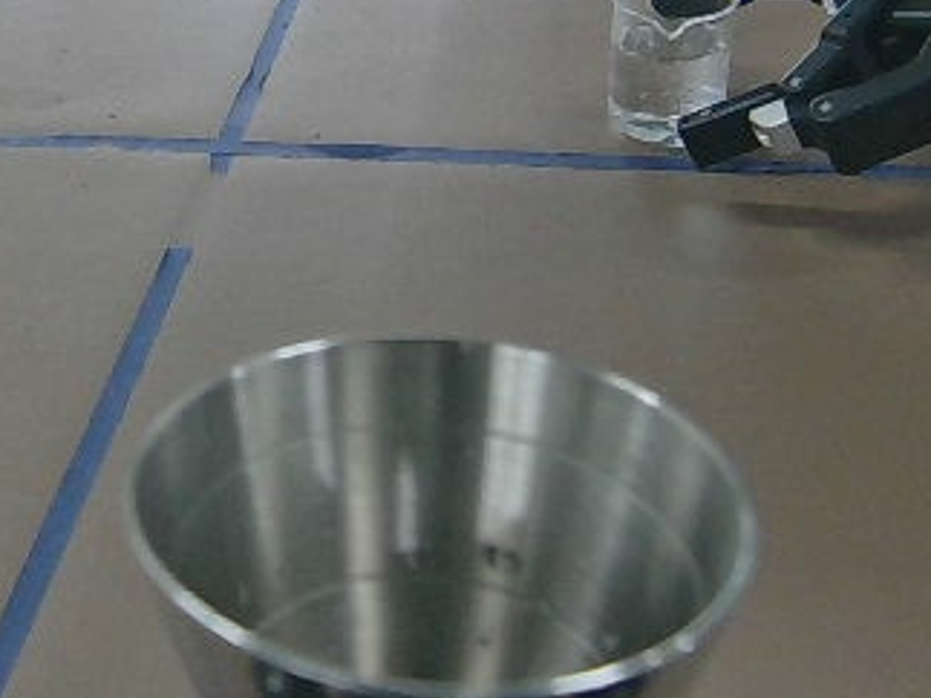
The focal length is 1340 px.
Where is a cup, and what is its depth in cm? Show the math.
Location: (673, 64)
Edge pixels: (612, 53), (727, 63)
Size in the image = √((727 - 612)² + (63 - 53)²) = 115 px
Physical size ≈ 4.4 cm
Distance from the camera = focal length × physical size / size in the image = 1340 × 4.4 / 115 = 51.3 cm
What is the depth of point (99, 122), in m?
0.596
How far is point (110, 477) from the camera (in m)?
0.413
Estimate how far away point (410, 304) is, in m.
0.472
